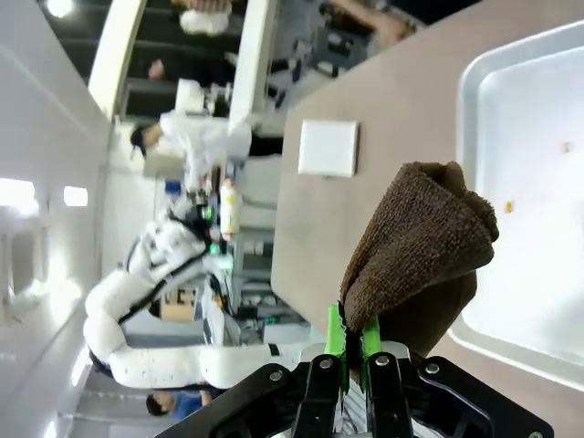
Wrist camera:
* **camera-nearest of the spot at pixel (214, 284) and the spot at pixel (408, 208):** spot at pixel (408, 208)
* **the spot at pixel (182, 216) observed depth (m):** 0.9
* **the spot at pixel (51, 227) distance from viewpoint (m):** 2.8
* **the spot at pixel (396, 225) vs the spot at pixel (68, 79) closest:** spot at pixel (396, 225)
* **the spot at pixel (116, 420) depth from viewpoint (m):** 3.0
* **the spot at pixel (182, 216) → the spot at pixel (408, 208) length (m):** 0.9
* **range the spot at pixel (396, 225) to the spot at pixel (68, 79) (m):** 3.9
